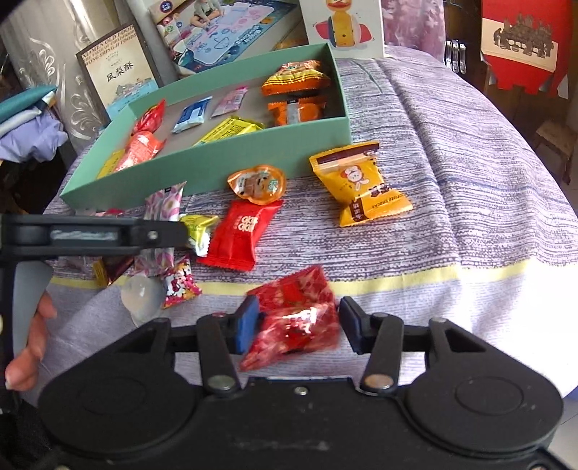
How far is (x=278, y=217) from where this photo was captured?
0.735ft

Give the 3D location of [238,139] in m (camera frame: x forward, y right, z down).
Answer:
(0.209, -0.050, -0.082)

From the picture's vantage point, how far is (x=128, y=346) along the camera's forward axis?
0.068 meters

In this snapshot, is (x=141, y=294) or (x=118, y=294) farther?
(x=118, y=294)

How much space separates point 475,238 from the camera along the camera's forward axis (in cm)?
17.2

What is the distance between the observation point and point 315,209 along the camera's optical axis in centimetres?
22.1

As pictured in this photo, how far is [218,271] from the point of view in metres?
0.206

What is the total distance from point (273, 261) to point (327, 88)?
0.231 metres

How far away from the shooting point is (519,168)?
20.7 centimetres

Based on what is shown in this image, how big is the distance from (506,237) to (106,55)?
2.546ft

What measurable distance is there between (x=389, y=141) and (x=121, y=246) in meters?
0.249

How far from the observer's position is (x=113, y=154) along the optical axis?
0.341 metres

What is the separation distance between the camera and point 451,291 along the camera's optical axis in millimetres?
153

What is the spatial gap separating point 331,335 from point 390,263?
0.079 m

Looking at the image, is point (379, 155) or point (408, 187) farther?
point (379, 155)

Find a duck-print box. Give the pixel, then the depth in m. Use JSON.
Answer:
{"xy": [343, 21], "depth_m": 0.349}

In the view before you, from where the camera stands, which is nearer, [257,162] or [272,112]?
[257,162]

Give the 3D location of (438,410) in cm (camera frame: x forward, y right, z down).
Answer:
(4.2, 2.9, 3.6)
